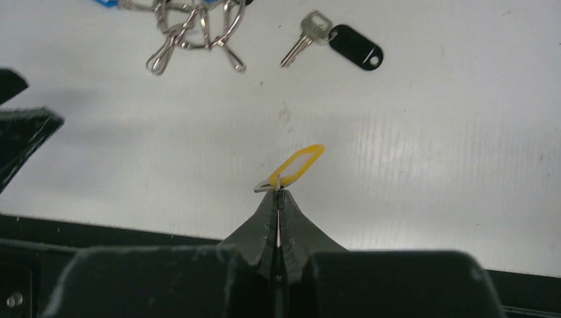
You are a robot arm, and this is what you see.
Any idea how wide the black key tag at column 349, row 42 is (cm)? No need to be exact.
Around 2 cm, I'd say.
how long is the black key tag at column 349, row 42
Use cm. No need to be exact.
That's around 5 cm.
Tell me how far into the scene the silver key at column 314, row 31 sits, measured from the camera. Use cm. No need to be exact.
Maybe 23 cm.
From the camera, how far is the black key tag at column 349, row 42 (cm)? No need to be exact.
About 23 cm.
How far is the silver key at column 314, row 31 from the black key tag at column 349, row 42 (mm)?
It's about 30 mm.
